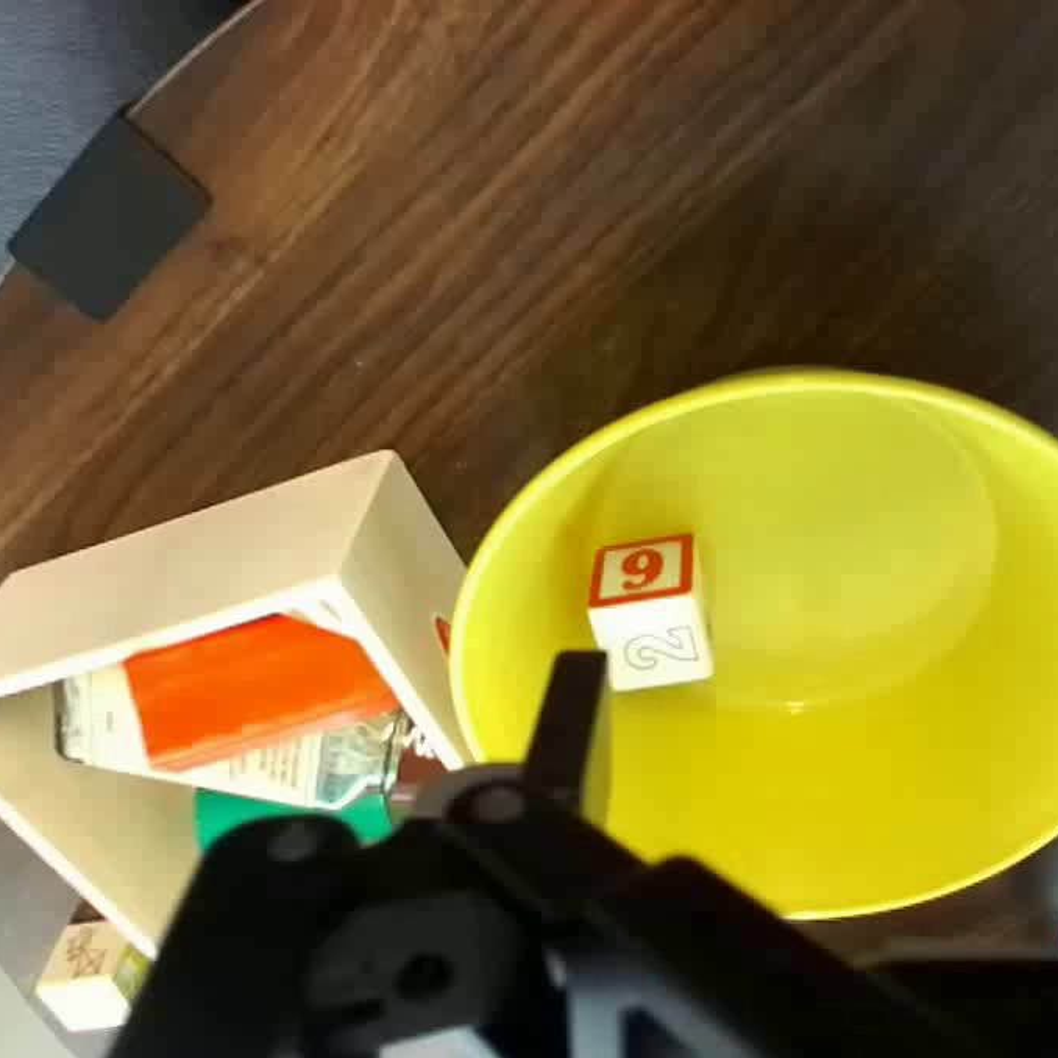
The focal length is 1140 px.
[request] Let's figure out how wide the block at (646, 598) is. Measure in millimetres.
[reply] Maybe 31 mm.
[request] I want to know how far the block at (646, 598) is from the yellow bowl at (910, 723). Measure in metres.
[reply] I get 0.102 m.
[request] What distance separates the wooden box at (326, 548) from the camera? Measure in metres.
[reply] The camera is 0.284 m from the wooden box at (326, 548).
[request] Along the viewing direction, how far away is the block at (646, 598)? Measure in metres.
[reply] It's about 0.307 m away.
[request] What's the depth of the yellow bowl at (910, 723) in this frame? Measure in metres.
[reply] Somewhere near 0.356 m.
